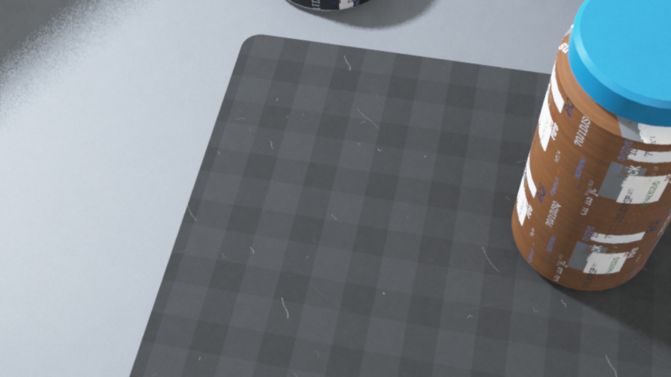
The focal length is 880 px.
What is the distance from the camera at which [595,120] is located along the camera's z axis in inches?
13.13

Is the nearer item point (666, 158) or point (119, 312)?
point (666, 158)

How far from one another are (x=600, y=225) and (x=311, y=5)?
241mm

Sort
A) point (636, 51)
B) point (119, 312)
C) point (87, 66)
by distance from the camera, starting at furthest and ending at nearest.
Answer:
point (87, 66), point (119, 312), point (636, 51)

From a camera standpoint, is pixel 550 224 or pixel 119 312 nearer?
pixel 550 224

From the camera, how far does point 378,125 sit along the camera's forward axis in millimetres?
500

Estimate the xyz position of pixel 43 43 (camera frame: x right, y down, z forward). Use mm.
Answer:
(-179, -89, 541)

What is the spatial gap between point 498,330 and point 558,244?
54mm

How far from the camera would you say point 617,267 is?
0.42 metres

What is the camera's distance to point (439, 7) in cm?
54.6

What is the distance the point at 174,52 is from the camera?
53.4 centimetres

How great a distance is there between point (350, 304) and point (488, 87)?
0.16 meters

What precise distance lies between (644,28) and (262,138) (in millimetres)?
231

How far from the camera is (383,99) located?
51.0cm

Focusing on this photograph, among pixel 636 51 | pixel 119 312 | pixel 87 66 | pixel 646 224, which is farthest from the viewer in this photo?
pixel 87 66

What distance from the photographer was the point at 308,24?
54.2 centimetres

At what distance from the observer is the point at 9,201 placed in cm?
48.2

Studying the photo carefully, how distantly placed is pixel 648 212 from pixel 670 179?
0.03 meters

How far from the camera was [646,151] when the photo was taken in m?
0.33

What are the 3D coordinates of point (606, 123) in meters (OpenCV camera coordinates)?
(0.102, -0.024, 0.332)

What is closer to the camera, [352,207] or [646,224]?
[646,224]

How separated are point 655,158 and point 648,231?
0.06 m

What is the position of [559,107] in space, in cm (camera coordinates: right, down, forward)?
(8.9, -3.2, 35.1)
